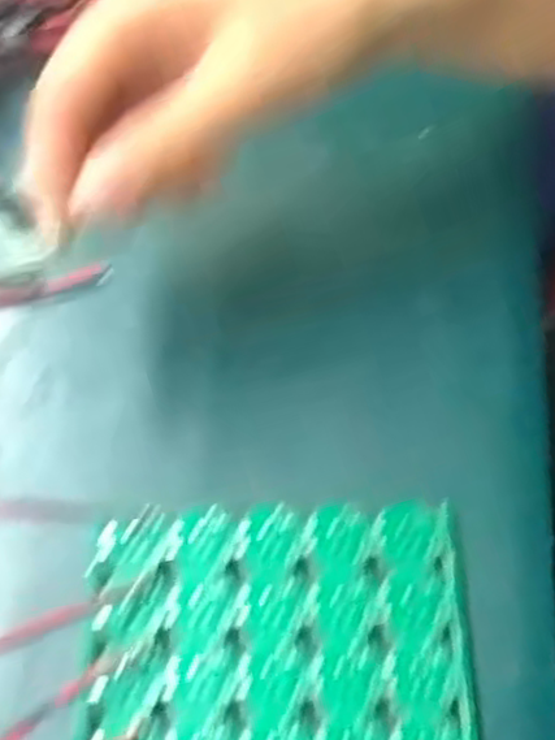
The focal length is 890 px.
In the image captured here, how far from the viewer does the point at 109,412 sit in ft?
1.06

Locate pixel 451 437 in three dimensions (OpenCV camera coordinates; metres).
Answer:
(0.061, 0.024, 0.320)

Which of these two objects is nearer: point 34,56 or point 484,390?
point 484,390

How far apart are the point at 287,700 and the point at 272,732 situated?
1.0 cm

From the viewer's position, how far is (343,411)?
32.4 cm

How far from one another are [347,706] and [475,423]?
11.0 centimetres

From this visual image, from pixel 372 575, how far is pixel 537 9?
0.19 meters

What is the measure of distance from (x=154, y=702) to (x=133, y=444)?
0.09m

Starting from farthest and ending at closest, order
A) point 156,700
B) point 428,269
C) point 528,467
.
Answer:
point 428,269 > point 528,467 > point 156,700

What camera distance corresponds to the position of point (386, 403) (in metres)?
0.33

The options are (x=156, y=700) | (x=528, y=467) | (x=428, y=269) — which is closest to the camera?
(x=156, y=700)

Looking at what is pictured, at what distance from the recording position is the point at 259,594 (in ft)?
0.94

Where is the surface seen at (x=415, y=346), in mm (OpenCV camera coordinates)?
(51, -9, 335)

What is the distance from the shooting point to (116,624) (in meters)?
0.28

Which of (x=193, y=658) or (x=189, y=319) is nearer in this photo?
(x=193, y=658)

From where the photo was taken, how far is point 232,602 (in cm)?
28.3

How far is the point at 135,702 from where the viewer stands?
26.9 centimetres

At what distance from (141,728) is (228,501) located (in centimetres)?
8.0

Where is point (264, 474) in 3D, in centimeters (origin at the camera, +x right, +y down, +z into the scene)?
(-0.5, 3.7, 31.4)

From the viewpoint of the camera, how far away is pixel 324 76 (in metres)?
0.27

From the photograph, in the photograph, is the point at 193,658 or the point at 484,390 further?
the point at 484,390

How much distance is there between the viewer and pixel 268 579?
0.943ft

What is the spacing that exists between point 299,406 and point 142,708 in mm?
116
